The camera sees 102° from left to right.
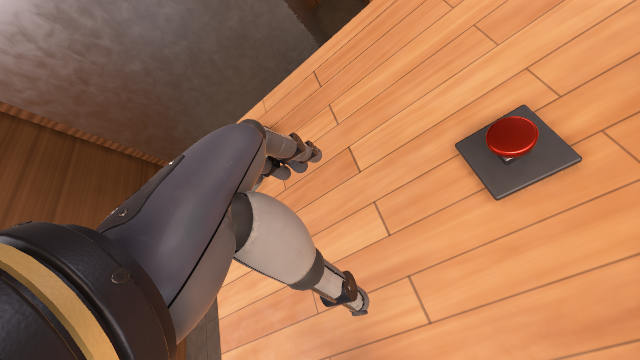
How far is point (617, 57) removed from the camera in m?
0.351

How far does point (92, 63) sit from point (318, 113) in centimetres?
122.6

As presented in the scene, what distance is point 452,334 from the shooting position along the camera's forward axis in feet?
1.179

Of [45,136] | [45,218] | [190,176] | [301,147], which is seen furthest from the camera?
[45,136]

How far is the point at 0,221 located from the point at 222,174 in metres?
2.374

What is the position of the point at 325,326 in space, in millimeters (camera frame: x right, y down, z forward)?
(10, 263, 466)

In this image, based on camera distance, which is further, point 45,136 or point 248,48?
point 45,136

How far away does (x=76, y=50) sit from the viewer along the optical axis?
112.8cm

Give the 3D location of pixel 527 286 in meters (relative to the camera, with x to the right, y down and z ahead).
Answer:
(0.265, 0.136, 0.331)

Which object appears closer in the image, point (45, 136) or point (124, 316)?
point (124, 316)

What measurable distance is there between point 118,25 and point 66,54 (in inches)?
10.81

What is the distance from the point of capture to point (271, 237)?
99mm

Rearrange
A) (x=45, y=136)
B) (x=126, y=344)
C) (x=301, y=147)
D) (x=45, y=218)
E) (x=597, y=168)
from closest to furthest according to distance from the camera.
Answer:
1. (x=126, y=344)
2. (x=301, y=147)
3. (x=597, y=168)
4. (x=45, y=218)
5. (x=45, y=136)

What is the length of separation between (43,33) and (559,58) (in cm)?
167.2

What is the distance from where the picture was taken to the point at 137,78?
129.5 cm

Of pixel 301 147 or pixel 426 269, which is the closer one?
pixel 301 147

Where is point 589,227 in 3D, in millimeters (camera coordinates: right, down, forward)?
(328, 58, 316)

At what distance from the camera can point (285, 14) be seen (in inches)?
49.25

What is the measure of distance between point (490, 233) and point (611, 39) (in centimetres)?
31.6

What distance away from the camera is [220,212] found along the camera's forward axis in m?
0.087

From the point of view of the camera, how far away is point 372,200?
49.0cm

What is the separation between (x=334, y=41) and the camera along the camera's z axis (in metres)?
0.697
